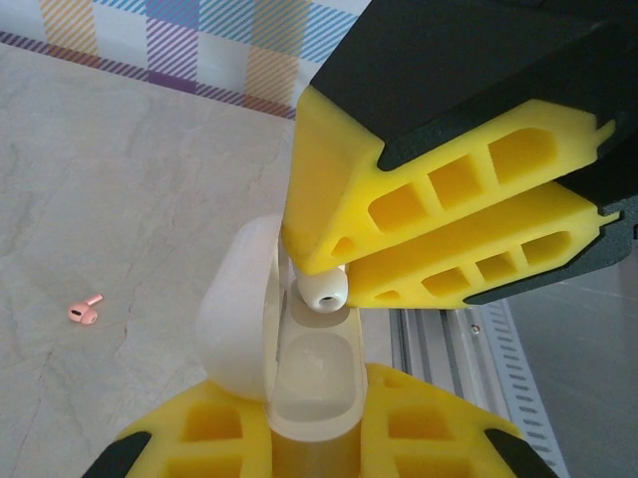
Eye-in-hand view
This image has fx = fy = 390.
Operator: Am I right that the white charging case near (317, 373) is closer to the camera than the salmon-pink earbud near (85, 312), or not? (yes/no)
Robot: Yes
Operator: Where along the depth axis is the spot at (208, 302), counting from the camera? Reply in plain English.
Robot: 0.066m or so.
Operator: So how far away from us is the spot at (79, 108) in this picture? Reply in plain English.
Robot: I'd estimate 0.540m.
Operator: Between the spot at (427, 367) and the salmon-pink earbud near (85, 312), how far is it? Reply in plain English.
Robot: Just about 0.304m.
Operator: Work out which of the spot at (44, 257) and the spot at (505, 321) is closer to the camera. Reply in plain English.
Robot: The spot at (44, 257) is closer to the camera.
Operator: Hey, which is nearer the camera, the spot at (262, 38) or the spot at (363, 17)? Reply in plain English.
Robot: The spot at (363, 17), I think.
